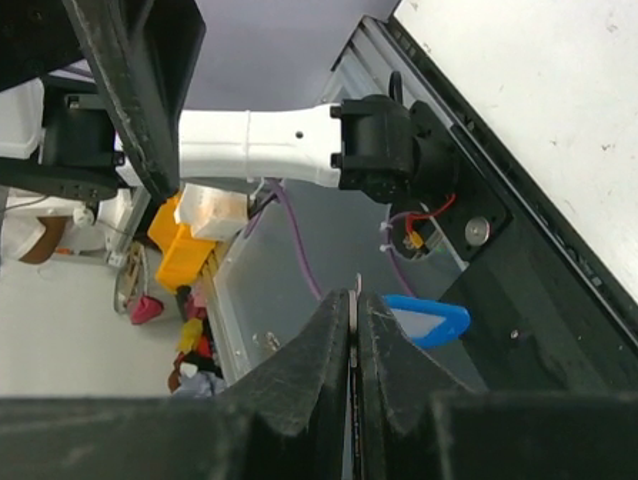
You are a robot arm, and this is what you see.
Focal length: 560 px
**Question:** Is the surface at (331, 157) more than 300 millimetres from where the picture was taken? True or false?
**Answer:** true

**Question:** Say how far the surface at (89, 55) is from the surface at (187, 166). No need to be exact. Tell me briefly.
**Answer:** About 367 millimetres, straight-line.

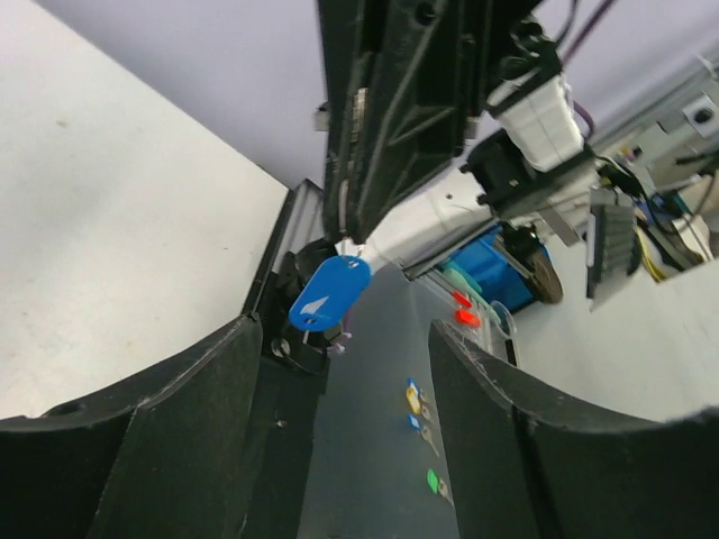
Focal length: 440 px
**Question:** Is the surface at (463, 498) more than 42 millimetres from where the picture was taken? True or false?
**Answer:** true

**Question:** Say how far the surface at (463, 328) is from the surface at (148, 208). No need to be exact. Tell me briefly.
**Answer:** About 699 millimetres, straight-line.

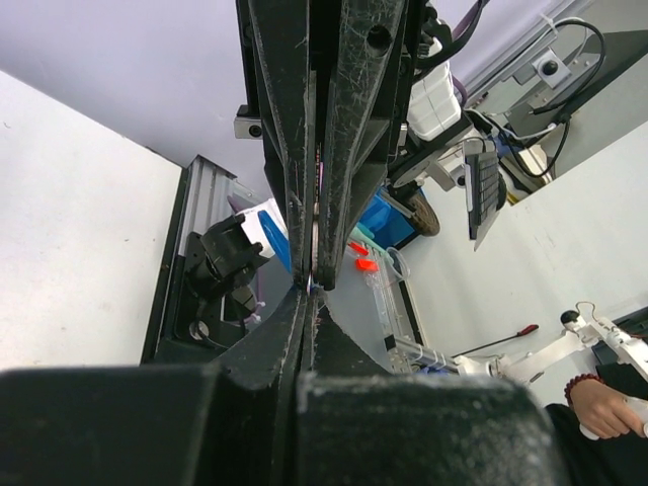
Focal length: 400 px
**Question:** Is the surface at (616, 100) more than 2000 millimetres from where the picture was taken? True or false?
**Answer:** true

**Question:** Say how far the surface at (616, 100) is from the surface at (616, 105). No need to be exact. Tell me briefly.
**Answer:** About 41 millimetres, straight-line.

